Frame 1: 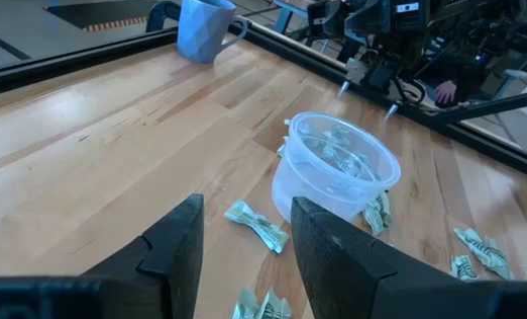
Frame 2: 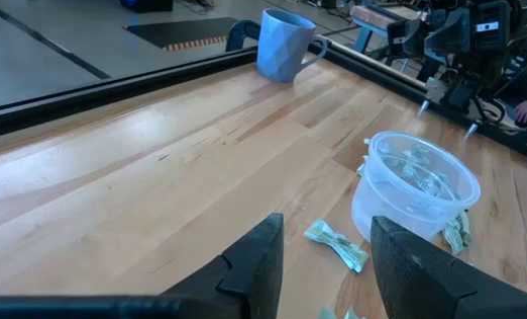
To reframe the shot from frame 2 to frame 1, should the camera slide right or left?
Right
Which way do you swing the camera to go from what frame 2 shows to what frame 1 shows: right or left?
Right
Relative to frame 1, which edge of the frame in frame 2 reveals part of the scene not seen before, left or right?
Left
